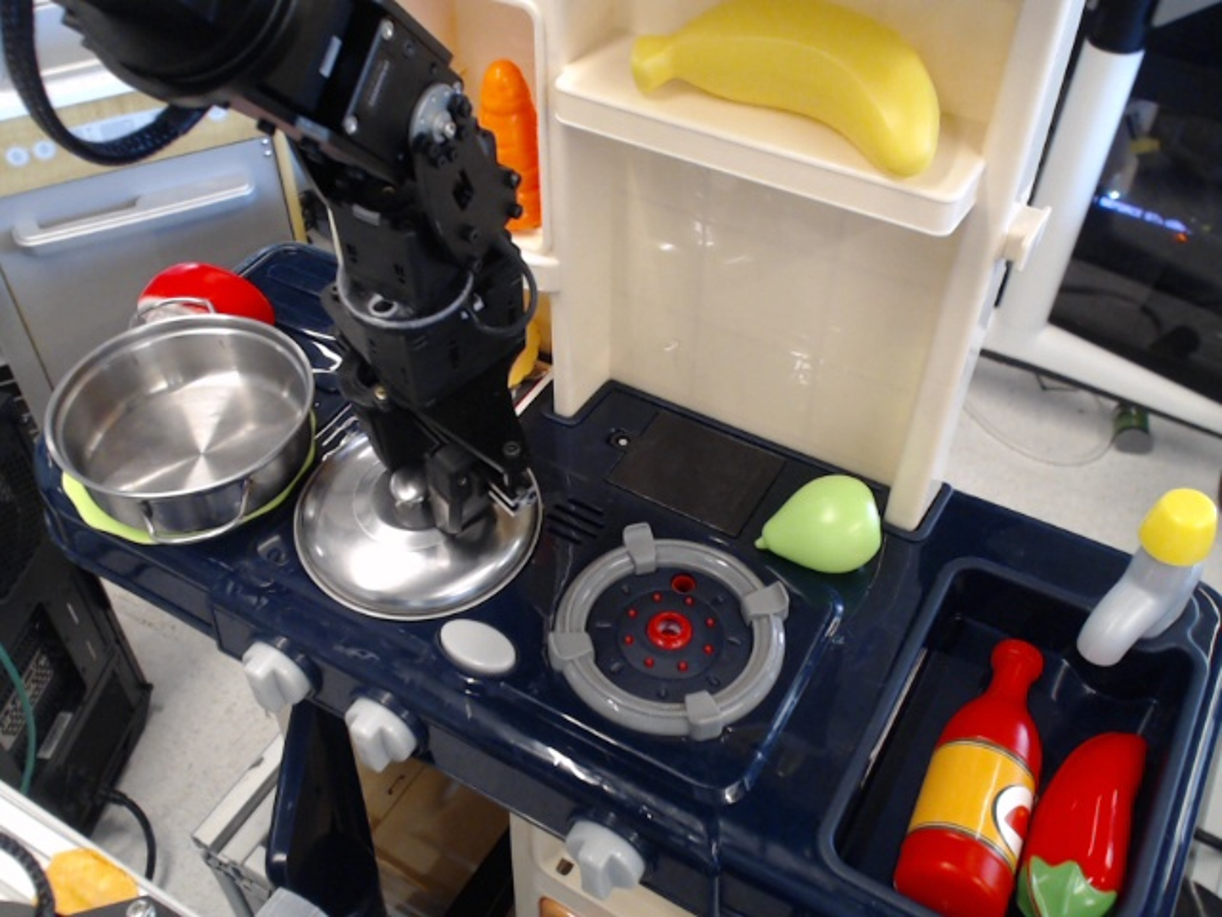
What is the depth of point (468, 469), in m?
0.38
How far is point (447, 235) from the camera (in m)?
0.31
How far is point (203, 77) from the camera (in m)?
0.22
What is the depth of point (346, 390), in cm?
41.1
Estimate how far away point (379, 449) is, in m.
0.43
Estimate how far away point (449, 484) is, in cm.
38.6
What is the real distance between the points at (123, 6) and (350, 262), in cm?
13.7
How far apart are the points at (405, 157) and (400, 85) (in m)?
0.02
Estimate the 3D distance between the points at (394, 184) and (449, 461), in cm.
11.6
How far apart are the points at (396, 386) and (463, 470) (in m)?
0.04
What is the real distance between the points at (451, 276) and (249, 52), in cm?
13.1
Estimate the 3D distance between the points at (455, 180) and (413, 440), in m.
0.16
